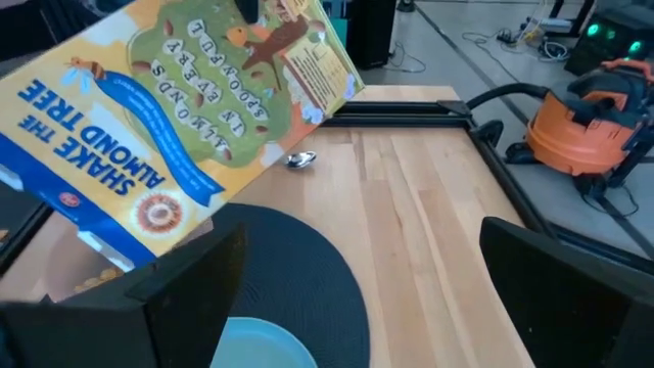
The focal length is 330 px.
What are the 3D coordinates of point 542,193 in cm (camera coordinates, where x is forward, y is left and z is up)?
(179.7, -117.7, -7.2)

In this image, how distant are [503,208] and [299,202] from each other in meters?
0.32

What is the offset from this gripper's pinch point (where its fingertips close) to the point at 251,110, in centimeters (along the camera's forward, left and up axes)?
(22.7, 8.4, 8.9)

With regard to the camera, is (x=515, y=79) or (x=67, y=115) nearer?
(x=67, y=115)

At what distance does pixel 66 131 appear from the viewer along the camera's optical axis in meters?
0.27

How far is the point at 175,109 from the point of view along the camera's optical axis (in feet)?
1.00

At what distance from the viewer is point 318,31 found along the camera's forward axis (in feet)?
1.16

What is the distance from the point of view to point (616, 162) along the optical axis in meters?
1.77

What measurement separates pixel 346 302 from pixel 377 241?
0.10m

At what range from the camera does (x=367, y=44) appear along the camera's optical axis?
9.419 ft

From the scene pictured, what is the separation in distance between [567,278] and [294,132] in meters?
0.31

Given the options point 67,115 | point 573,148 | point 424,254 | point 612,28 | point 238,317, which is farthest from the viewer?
point 612,28

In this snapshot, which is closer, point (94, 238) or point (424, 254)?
point (94, 238)

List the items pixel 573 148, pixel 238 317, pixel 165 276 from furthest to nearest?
pixel 573 148
pixel 238 317
pixel 165 276

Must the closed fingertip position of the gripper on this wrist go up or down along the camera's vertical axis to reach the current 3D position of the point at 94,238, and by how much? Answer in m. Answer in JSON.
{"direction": "down", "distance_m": 0.032}

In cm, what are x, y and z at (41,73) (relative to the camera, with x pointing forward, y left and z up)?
(25.2, 21.6, 8.2)

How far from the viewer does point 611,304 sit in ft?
0.21

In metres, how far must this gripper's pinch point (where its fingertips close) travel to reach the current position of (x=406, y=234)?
0.39

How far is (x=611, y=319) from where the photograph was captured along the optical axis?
6.3cm

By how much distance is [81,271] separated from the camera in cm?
40.7

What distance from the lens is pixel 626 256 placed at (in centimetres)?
145.9

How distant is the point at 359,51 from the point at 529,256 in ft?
10.20

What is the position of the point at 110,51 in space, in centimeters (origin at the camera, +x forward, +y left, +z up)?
(27.5, 17.8, 10.7)

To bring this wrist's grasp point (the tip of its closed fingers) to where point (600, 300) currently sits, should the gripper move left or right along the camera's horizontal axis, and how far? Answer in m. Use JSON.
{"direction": "right", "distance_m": 0.043}

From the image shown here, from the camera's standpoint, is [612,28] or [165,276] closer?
[165,276]

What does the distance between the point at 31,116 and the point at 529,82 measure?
3.45 meters

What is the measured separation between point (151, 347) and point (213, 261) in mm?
25
